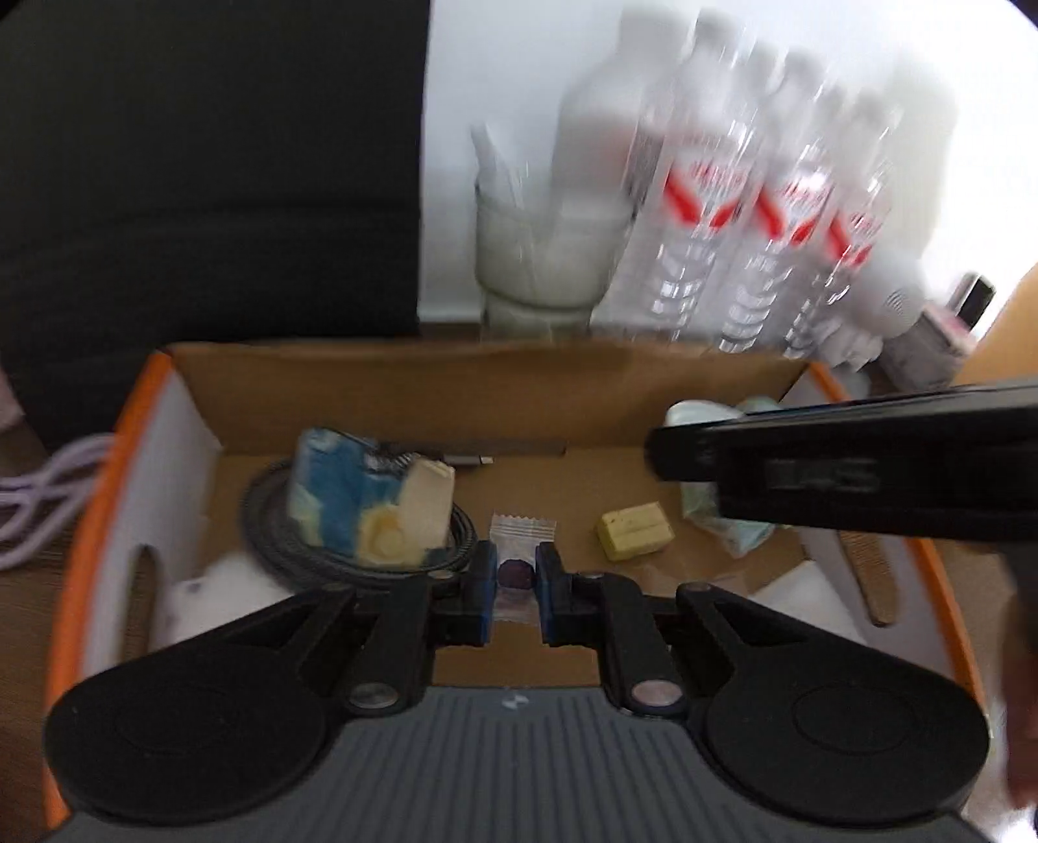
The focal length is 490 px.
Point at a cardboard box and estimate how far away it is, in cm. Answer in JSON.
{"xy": [211, 414], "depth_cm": 18.8}
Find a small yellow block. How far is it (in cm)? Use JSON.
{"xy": [636, 531], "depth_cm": 20.6}
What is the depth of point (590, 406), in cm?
22.2
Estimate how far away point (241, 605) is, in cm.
12.8
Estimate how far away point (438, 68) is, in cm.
19.3
